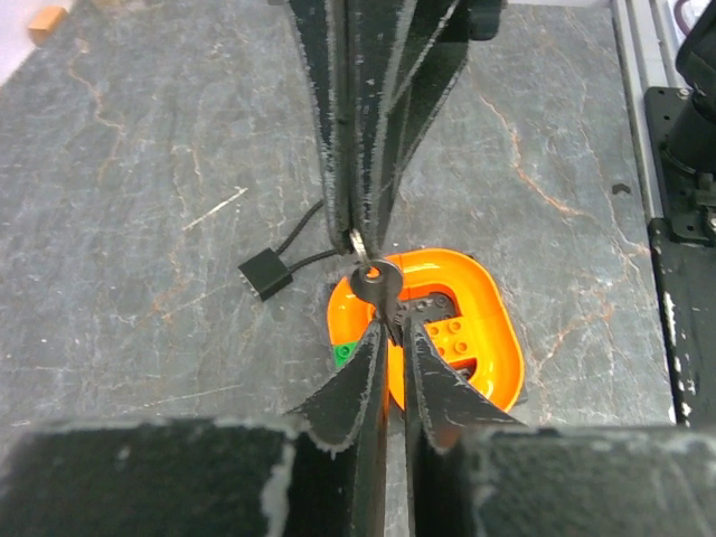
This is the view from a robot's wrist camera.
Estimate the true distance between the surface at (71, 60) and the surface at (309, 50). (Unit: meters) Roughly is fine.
~0.63 m
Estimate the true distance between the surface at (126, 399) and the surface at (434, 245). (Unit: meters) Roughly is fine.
~0.27 m
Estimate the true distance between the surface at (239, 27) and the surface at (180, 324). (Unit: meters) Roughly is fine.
~0.41 m
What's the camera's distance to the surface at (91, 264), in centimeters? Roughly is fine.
44 cm or so.
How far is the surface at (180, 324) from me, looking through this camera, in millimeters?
400 mm, roughly.
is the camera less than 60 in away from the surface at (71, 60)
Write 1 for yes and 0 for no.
1
